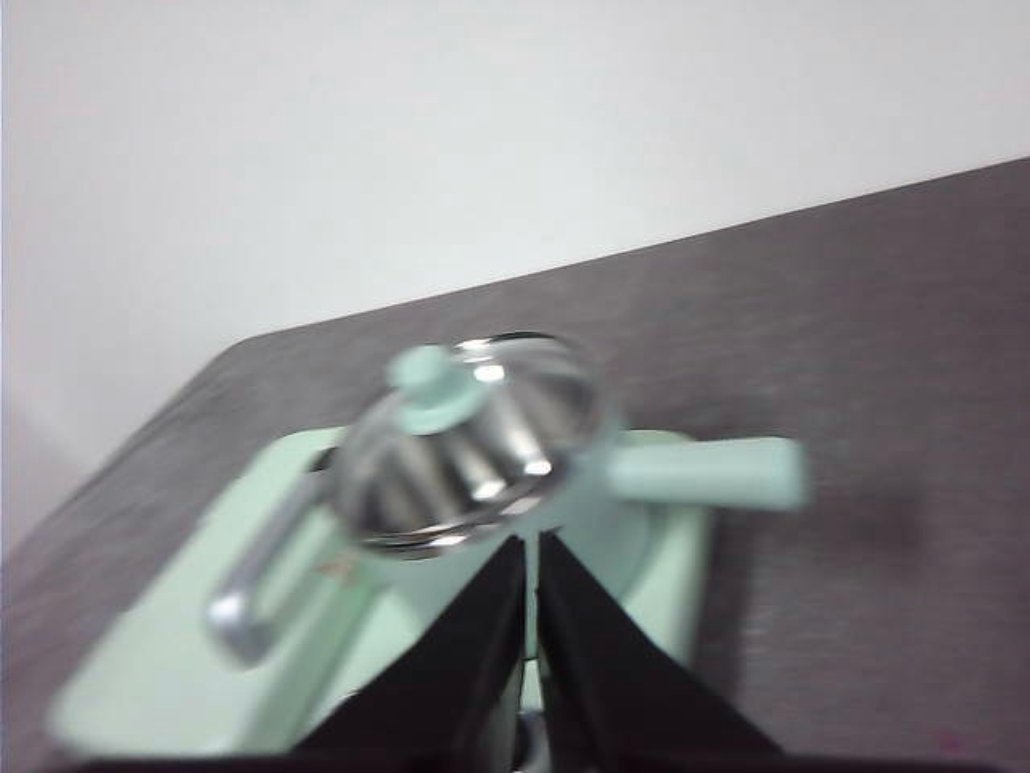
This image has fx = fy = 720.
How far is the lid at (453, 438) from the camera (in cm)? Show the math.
Real span ≈ 14.7 cm
Edge pixels: (336, 490), (594, 377)
Apparent span = sqrt((594 - 336)^2 + (490 - 377)^2) = 282 px
Distance from the camera = focal length * real span / apparent span = 720 * 14.7 / 282 = 37.5 cm
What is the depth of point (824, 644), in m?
0.356
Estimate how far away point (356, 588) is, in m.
0.421
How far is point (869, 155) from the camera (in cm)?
66.3
